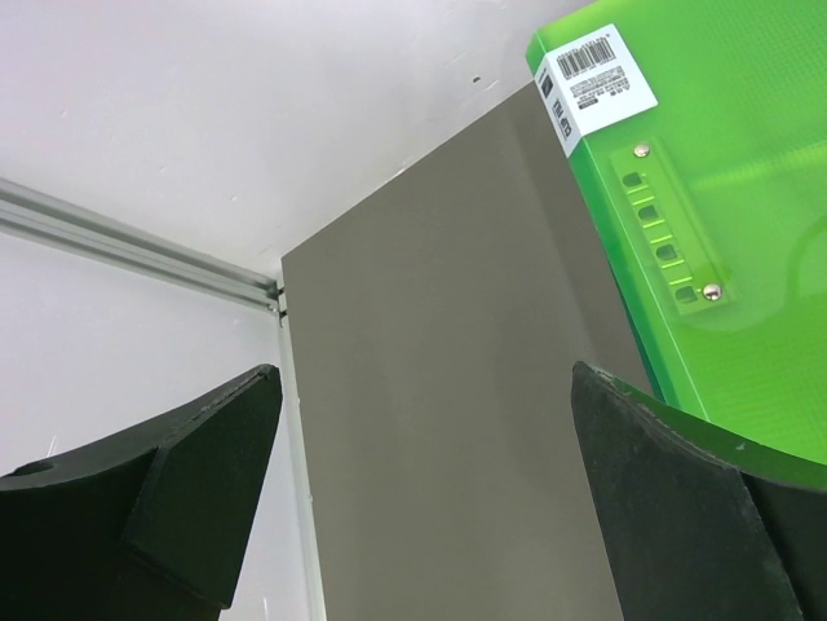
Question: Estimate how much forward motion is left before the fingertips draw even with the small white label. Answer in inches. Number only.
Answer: 7.4

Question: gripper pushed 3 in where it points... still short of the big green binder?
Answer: Yes.

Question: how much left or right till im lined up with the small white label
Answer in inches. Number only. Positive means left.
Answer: -3.6

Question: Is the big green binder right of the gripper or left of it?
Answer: right

